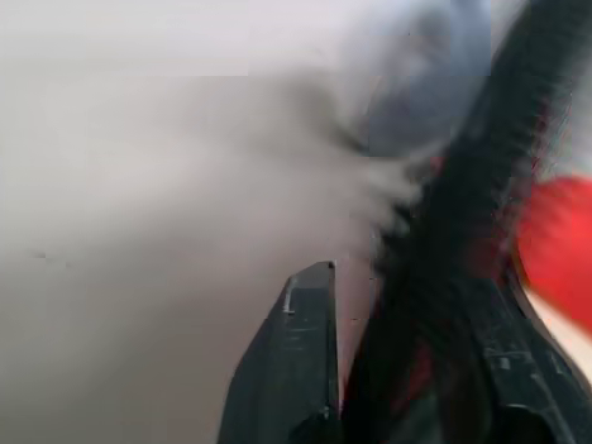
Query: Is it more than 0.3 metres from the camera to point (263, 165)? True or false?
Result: false
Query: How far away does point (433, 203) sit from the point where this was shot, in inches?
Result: I'd say 3.5 inches.
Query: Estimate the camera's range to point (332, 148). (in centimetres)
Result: Estimated at 23.0 centimetres.
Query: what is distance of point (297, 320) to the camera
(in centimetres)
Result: Looks like 7.8 centimetres.
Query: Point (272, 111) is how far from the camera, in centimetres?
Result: The depth is 23.3 centimetres.
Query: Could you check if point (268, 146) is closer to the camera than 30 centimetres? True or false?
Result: true
